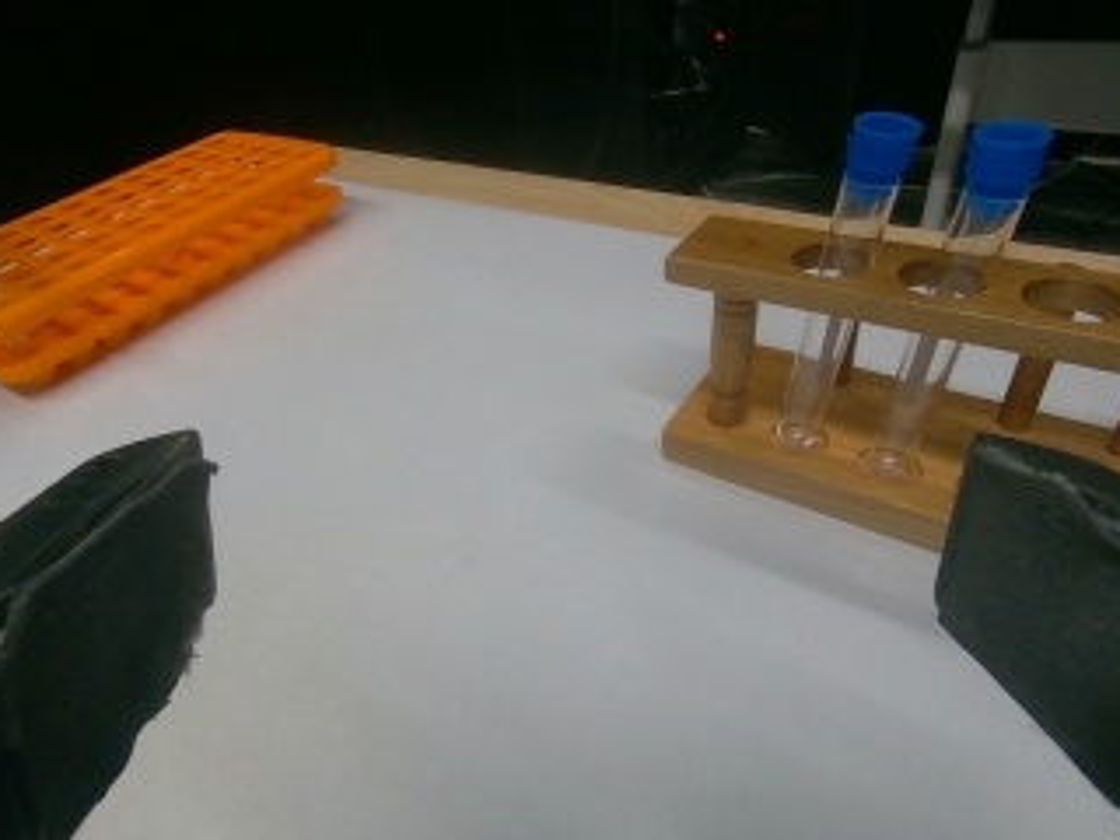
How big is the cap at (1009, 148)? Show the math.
Real span ≈ 1.9 cm
Opposite edges: (1009, 120), (1009, 197)
Apparent span = 197 - 120 = 77 px
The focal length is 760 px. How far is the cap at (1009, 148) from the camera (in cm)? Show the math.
Depth = focal length · real span / apparent span = 760 · 1.9 / 77 = 18.8 cm
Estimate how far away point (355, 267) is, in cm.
45.5
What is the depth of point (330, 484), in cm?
30.6
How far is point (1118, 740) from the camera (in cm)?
6.7
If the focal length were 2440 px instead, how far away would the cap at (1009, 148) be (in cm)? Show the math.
Depth = focal length · real span / apparent span = 2440 · 1.9 / 77 = 60.2 cm
